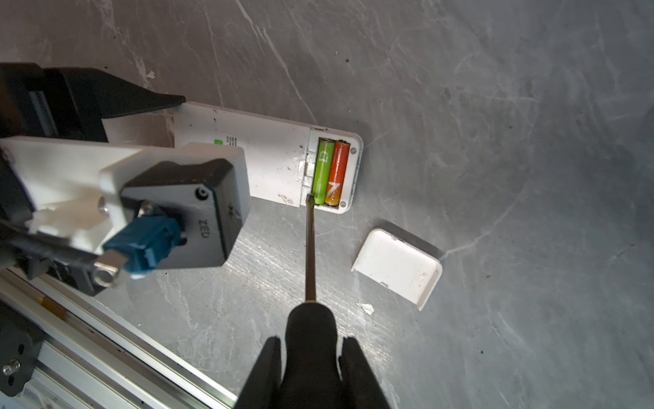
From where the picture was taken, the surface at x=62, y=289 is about 25.2 cm away.
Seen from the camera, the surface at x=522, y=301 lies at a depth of 20.2 cm.
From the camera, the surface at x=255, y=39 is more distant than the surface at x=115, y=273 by 13.6 cm.
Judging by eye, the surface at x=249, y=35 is 20.5 cm from the camera.
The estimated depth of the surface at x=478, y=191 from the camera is 19.8 cm.
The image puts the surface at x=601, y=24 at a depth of 18.0 cm.
